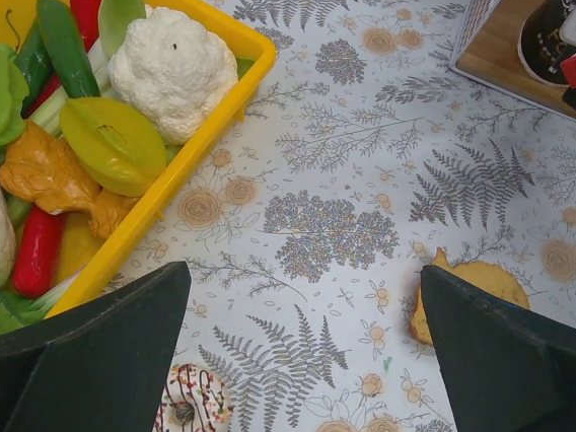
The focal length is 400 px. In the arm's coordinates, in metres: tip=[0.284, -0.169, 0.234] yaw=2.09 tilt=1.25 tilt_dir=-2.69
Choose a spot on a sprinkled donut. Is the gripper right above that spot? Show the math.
Sprinkled donut: pixel (195, 410)
Spot straight below the gripper: (263, 333)
Gap right in the picture ≈ -0.050 m
Gap up in the picture ≈ -0.059 m
Picture right, in the arm's axes = (cos(yaw), sin(yaw)) = (cos(2.09), sin(2.09)) = (-0.496, 0.868)
Picture up, in the arm's axes = (-sin(yaw), cos(yaw)) = (-0.868, -0.496)
Move = gap right × picture right + gap up × picture up = -0.050 × (-0.496, 0.868) + (-0.059) × (-0.868, -0.496) = (0.076, -0.014) m
New position = tip + move = (0.284, -0.169) + (0.076, -0.014) = (0.360, -0.183) m
Length of the move = √(0.076² + (-0.014)²) = 0.077 m
Lined up (within 0.02 m)? 0.077 ≥ 0.02, so no
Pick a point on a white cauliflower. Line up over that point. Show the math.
White cauliflower: pixel (171, 69)
Spot straight below the gripper: (263, 333)
Gap right in the picture ≈ -0.087 m
Gap up in the picture ≈ 0.191 m
Picture right, in the arm's axes = (cos(yaw), sin(yaw)) = (cos(2.09), sin(2.09)) = (-0.496, 0.868)
Picture up, in the arm's axes = (-sin(yaw), cos(yaw)) = (-0.868, -0.496)
Move = gap right × picture right + gap up × picture up = -0.087 × (-0.496, 0.868) + 0.191 × (-0.868, -0.496) = (-0.123, -0.170) m
New position = tip + move = (0.284, -0.169) + (-0.123, -0.170) = (0.161, -0.339) m
Length of the move = √((-0.123)² + (-0.170)²) = 0.210 m
Already lined up (within 0.02 m)? 0.210 ≥ 0.02, so no
